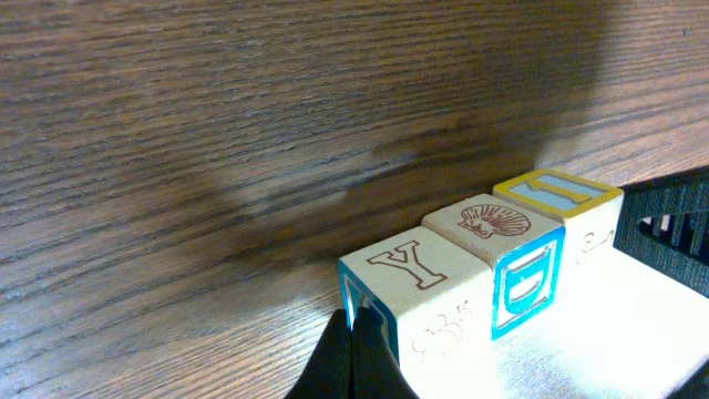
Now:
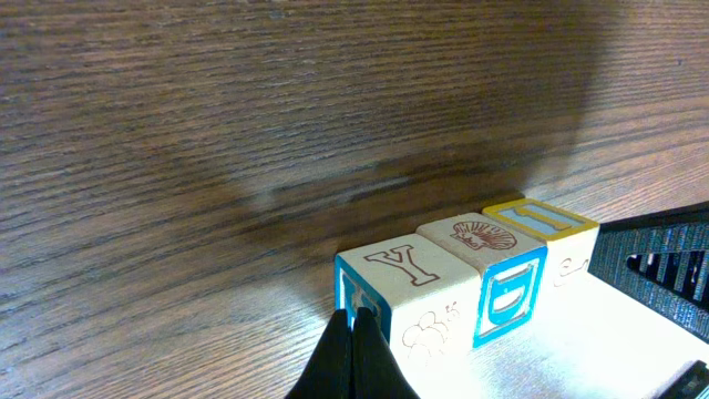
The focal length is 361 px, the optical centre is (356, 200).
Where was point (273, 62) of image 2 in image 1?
[210, 44]
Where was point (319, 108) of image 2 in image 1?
[271, 95]
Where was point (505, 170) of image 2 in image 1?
[495, 157]
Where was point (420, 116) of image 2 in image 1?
[392, 101]
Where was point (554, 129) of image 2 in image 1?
[547, 110]
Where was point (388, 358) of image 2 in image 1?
on the gripper
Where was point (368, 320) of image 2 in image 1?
on the gripper
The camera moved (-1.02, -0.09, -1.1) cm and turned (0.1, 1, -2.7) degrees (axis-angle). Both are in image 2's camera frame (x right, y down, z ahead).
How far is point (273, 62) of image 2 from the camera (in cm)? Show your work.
Same point in image 1: (210, 44)
Lens distortion: small
With the camera's turn undone = (210, 44) rotated by (-0.1, -1, 2.7) degrees = (210, 37)
Shift in x = 210 - 273 = -63 px
Pixels from centre = 210 - 356 = -146 px
Depth = (focal length · move right - pixels from centre · move ahead) / shift = (361 · (-1.02) - (-146) · (-1.1)) / (-63) = (-368.22 - 160.6) / (-63) = -528.82 / (-63) = 8.4 cm
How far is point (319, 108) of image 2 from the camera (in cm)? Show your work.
Same point in image 1: (271, 95)
Lens distortion: small
With the camera's turn undone = (271, 95) rotated by (-0.1, -1, 2.7) degrees = (269, 91)
Shift in x = 269 - 319 = -50 px
Pixels from centre = 269 - 356 = -87 px
Depth = (focal length · move right - pixels from centre · move ahead) / shift = (361 · (-1.02) - (-87) · (-1.1)) / (-50) = (-368.22 - 95.7) / (-50) = -463.92 / (-50) = 9.3 cm
